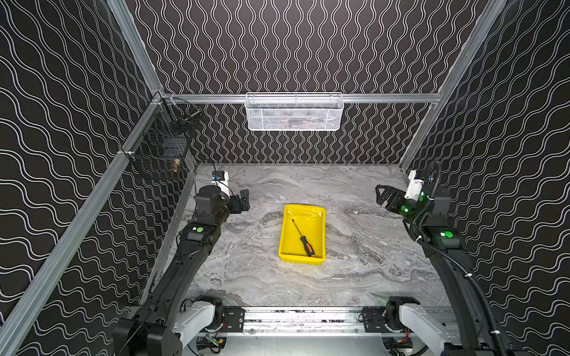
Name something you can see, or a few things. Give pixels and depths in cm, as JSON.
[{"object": "orange black handled screwdriver", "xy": [309, 248], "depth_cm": 89.5}, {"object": "yellow plastic bin", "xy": [310, 221], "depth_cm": 100.7}, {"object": "white wire mesh basket", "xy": [303, 111], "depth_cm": 61.6}, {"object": "black wire basket", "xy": [159, 151], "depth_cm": 95.4}]
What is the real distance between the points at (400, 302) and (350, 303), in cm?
19.3
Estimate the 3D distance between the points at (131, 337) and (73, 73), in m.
0.632
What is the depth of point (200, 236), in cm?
54.0
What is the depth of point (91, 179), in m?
0.617
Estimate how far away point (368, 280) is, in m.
0.849
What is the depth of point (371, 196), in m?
1.098
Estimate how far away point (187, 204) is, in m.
1.069
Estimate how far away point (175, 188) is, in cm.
111.5
